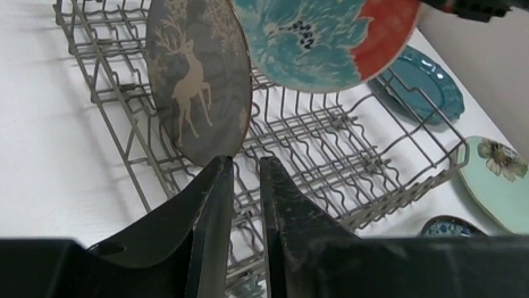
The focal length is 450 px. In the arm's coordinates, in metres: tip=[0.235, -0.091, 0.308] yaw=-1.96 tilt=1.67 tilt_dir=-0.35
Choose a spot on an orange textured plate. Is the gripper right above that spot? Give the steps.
Orange textured plate: at (325, 19)
Spot straight below the gripper: below the image
Gap right in the image ~ 0.125 m
Gap up in the image ~ 0.319 m
Image right, in the arm's axes = (cos(yaw), sin(yaw)) = (cos(-1.96), sin(-1.96)) = (-0.379, -0.925)
Image up, in the arm's axes = (-sin(yaw), cos(yaw)) = (0.925, -0.379)
Move = gap right * image right + gap up * image up = 0.125 * (-0.379, -0.925) + 0.319 * (0.925, -0.379) = (0.248, -0.237) m
New position = tip + move = (0.235, -0.091) + (0.248, -0.237) = (0.483, -0.328) m
Length of the move = sqrt(0.248**2 + (-0.237)**2) = 0.343 m
Lined up (within 0.02 m)? 0.343 >= 0.02, so no
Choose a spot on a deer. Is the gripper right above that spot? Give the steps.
Deer: at (171, 39)
Spot straight below the gripper: below the image
Gap right in the image ~ -0.024 m
Gap up in the image ~ 0.307 m
Image right, in the arm's axes = (cos(yaw), sin(yaw)) = (cos(-1.96), sin(-1.96)) = (-0.379, -0.925)
Image up, in the arm's axes = (-sin(yaw), cos(yaw)) = (0.925, -0.379)
Move = gap right * image right + gap up * image up = -0.024 * (-0.379, -0.925) + 0.307 * (0.925, -0.379) = (0.293, -0.094) m
New position = tip + move = (0.235, -0.091) + (0.293, -0.094) = (0.528, -0.185) m
Length of the move = sqrt(0.293**2 + (-0.094)**2) = 0.308 m
Lined up (within 0.02 m)? 0.308 >= 0.02, so no
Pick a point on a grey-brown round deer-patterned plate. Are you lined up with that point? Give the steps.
Grey-brown round deer-patterned plate: at (196, 54)
Spot straight below the gripper: below the image
Gap right in the image ~ 0.003 m
Gap up in the image ~ 0.270 m
Image right, in the arm's axes = (cos(yaw), sin(yaw)) = (cos(-1.96), sin(-1.96)) = (-0.379, -0.925)
Image up, in the arm's axes = (-sin(yaw), cos(yaw)) = (0.925, -0.379)
Move = gap right * image right + gap up * image up = 0.003 * (-0.379, -0.925) + 0.270 * (0.925, -0.379) = (0.249, -0.105) m
New position = tip + move = (0.235, -0.091) + (0.249, -0.105) = (0.484, -0.196) m
Length of the move = sqrt(0.249**2 + (-0.105)**2) = 0.270 m
Lined up (within 0.02 m)? 0.270 >= 0.02, so no
